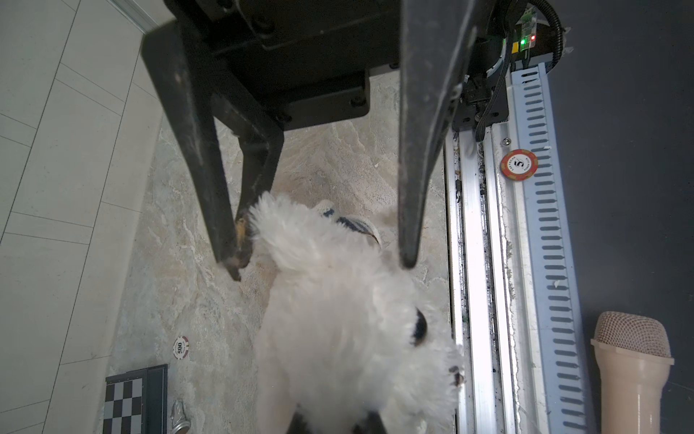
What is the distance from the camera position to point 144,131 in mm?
664

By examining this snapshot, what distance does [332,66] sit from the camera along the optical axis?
106mm

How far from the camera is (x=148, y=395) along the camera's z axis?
17.50 inches

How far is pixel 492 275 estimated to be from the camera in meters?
0.312

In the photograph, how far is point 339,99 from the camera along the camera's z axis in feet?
0.377

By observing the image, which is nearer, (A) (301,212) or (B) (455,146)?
(A) (301,212)

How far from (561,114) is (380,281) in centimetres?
40.4

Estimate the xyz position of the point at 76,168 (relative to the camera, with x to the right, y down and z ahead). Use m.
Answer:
(-0.573, -0.132, 0.538)

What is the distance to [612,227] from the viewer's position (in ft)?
0.906

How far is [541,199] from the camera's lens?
306mm

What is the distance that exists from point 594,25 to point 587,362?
402 mm

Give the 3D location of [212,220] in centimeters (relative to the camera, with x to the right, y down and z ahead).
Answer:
(-4.3, -0.3, 8.6)

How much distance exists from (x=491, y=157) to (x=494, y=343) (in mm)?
230

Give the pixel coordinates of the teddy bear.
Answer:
(338,319)

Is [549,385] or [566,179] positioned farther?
[566,179]

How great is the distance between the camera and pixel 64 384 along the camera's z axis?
0.508 metres

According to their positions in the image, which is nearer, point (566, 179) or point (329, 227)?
point (329, 227)

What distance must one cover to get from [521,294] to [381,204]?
21.2cm
